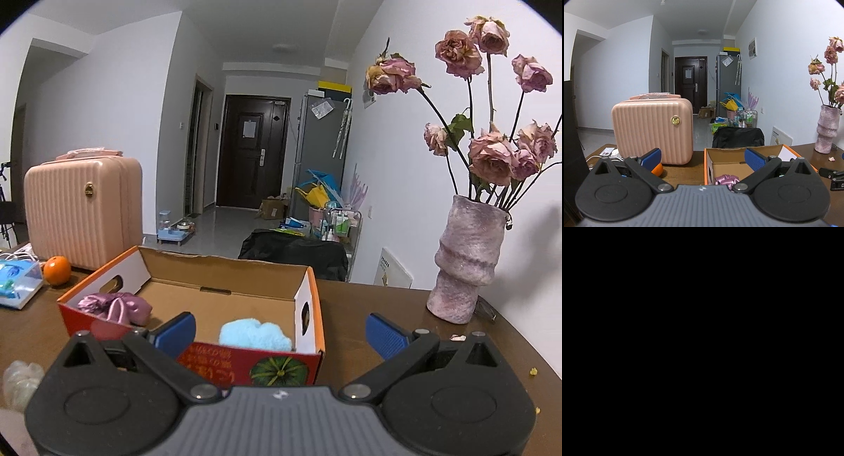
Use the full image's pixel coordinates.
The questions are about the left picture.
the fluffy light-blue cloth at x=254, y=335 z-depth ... 12.0 inches
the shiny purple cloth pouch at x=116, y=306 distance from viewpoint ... 10.6 inches
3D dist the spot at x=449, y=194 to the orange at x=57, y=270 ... 45.4 inches
